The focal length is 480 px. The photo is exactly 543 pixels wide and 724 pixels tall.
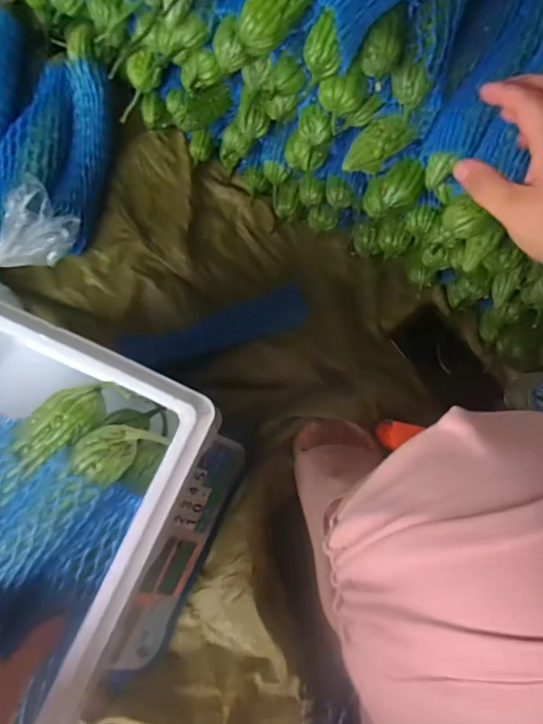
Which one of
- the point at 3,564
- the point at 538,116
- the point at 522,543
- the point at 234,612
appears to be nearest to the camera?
the point at 522,543

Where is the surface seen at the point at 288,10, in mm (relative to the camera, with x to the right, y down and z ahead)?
(14, -300, 412)

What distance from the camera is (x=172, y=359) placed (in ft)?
1.910

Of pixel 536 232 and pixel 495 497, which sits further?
pixel 536 232

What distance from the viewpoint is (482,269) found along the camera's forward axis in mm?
576

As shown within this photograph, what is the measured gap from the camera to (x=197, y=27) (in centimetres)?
49.3

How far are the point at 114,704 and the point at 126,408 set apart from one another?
1.239 ft

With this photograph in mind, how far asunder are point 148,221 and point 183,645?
55.4cm

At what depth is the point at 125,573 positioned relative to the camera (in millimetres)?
357

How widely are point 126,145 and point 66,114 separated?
0.083 meters

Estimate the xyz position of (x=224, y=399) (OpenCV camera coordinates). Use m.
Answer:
(-0.059, 0.046, 0.605)

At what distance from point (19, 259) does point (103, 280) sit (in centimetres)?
11.8

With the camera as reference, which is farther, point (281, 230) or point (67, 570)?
point (281, 230)

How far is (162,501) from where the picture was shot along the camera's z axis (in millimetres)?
369

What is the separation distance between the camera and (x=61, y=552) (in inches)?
15.72

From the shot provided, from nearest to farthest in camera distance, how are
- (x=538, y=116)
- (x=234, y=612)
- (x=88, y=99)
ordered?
1. (x=538, y=116)
2. (x=234, y=612)
3. (x=88, y=99)

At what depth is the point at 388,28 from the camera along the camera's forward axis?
1.416 feet

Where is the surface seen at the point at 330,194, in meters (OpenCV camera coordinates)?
(0.073, -0.207, 0.592)

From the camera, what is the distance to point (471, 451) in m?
0.201

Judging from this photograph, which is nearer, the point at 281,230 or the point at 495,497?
the point at 495,497

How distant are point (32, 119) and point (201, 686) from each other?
71.4 cm

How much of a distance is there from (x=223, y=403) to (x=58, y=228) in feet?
0.903

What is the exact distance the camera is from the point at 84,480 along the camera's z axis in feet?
1.246
